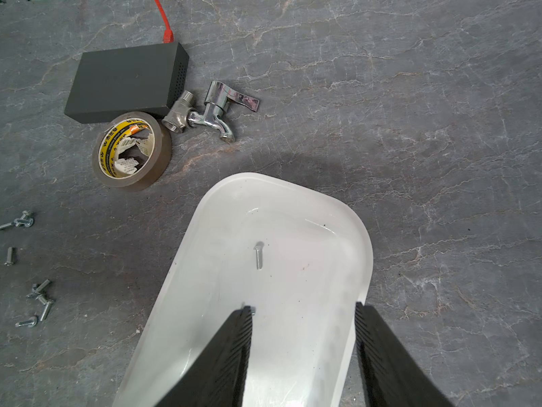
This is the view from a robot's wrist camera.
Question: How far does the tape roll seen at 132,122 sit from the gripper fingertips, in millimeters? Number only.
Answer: 349

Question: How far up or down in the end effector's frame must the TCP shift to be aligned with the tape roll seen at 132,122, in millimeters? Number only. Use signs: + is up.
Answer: 34

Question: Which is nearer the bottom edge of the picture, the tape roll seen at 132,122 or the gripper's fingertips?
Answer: the gripper's fingertips

